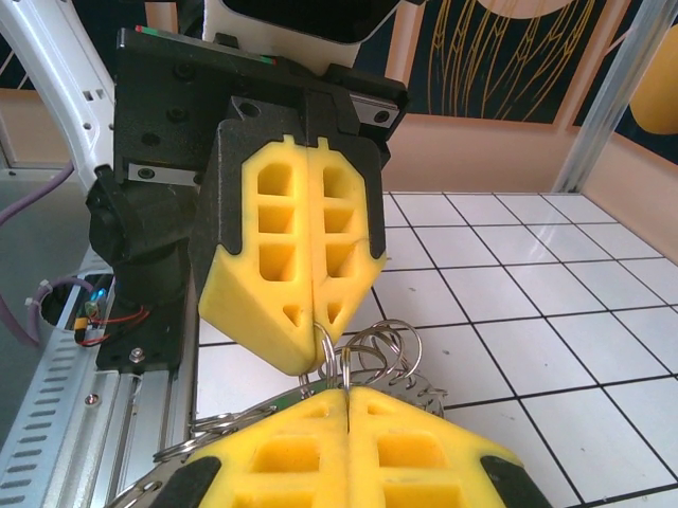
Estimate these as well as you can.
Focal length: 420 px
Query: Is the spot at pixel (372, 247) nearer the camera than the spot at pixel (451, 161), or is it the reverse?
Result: the spot at pixel (372, 247)
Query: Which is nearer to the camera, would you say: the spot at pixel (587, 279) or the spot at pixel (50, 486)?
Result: the spot at pixel (50, 486)
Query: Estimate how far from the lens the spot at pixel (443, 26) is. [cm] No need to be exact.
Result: about 64 centimetres
